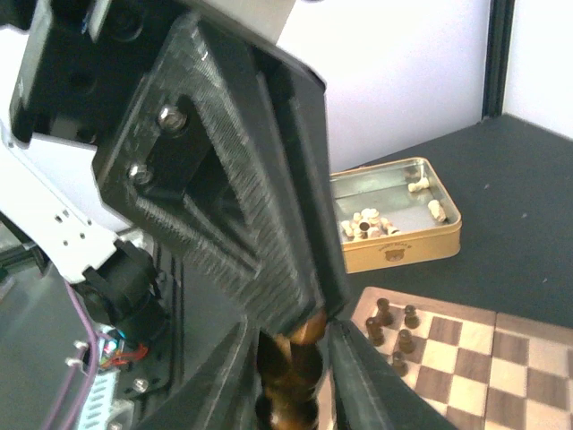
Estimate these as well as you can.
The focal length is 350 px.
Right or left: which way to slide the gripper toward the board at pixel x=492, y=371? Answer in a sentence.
For alignment with the board at pixel x=492, y=371, the direction of travel is right.
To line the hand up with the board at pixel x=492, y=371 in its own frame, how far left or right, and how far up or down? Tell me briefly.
Move the gripper 19.1cm to the right and 20.1cm down.
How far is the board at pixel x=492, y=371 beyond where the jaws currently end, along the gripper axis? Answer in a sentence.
Measured along the approach axis, the fingertips are short of the board at pixel x=492, y=371 by 16.0cm.
